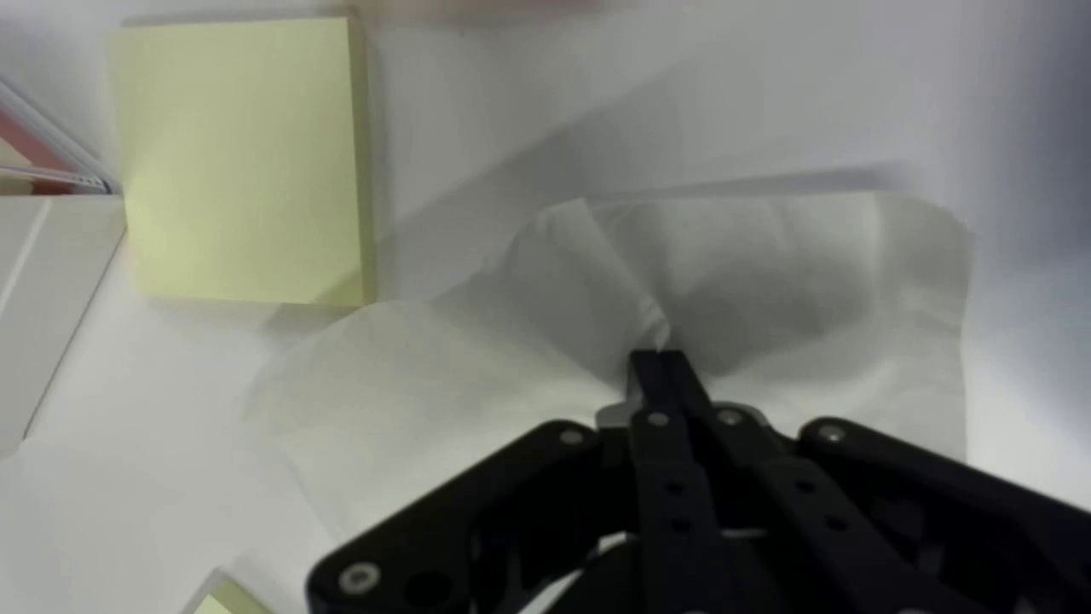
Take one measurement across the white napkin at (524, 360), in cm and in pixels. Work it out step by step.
True span ≈ 20.4 cm
Edge pixels: (249, 397), (964, 303)
Span in the image = √((964 - 249)² + (397 - 303)²) = 721 px
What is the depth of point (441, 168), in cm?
17.4
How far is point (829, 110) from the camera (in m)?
0.149
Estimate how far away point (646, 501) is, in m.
0.095
